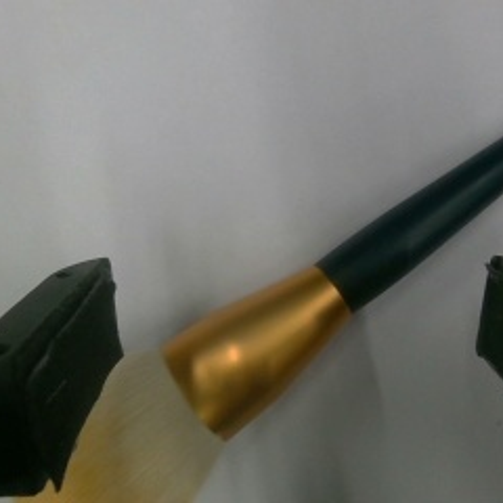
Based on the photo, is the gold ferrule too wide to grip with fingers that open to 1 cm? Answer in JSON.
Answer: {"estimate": true}
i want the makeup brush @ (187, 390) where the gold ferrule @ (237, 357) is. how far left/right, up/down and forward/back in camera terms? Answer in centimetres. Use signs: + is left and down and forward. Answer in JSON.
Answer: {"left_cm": -1.2, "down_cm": -0.8, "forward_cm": 0.2}
